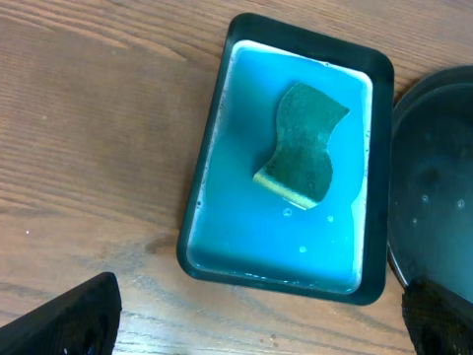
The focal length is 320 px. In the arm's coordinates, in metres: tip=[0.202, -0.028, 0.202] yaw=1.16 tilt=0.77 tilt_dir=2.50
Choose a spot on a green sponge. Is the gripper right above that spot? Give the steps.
Green sponge: at (296, 174)
Going straight down, the gripper lands at: (211, 279)
Gap right in the picture ≈ 0.073 m
Gap up in the picture ≈ 0.096 m
Picture right, in the arm's axes = (cos(yaw), sin(yaw)) = (cos(1.16), sin(1.16)) = (0.399, 0.917)
Picture up, in the arm's axes = (-sin(yaw), cos(yaw)) = (-0.917, 0.399)
Move = gap right · picture right + gap up · picture up = 0.073 · (0.399, 0.917) + 0.096 · (-0.917, 0.399) = (-0.059, 0.105) m
Goal = tip + move = (0.202, -0.028) + (-0.059, 0.105) = (0.143, 0.077) m
Length of the move = √((-0.059)² + 0.105²) = 0.120 m
Lined up (within 0.02 m)? 0.120 ≥ 0.02, so no
